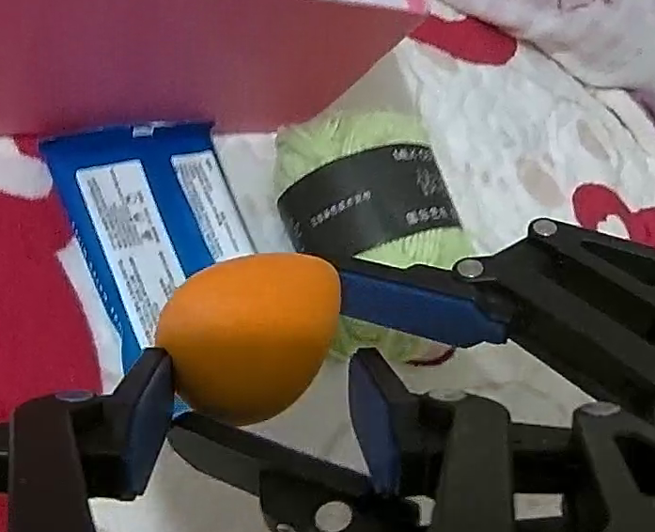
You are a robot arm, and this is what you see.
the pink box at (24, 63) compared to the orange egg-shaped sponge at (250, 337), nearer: the orange egg-shaped sponge
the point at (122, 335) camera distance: 25.9 centimetres
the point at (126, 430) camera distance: 10.4 centimetres
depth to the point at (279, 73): 28.9 centimetres
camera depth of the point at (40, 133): 27.0 centimetres
